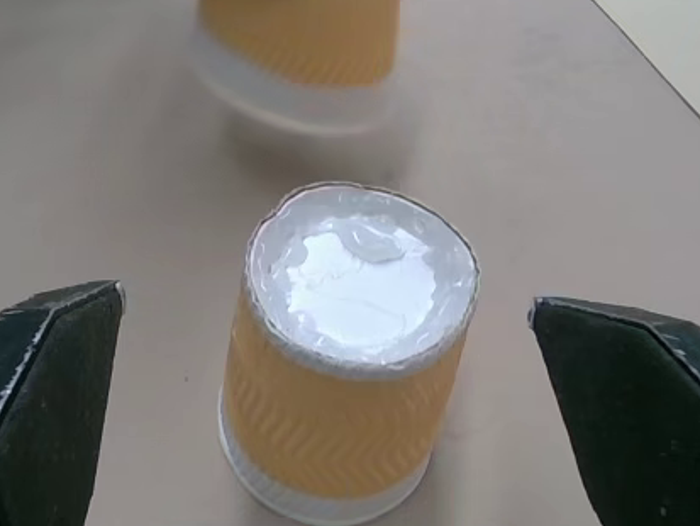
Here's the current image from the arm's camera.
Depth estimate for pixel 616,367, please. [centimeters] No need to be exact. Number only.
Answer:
8
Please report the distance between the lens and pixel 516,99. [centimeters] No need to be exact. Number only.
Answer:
33
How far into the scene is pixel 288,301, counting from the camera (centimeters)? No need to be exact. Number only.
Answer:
15
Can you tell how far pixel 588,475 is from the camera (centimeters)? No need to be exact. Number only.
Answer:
9
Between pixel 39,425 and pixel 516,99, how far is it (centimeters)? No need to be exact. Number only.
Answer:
31
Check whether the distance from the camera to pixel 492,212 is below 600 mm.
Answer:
Yes.
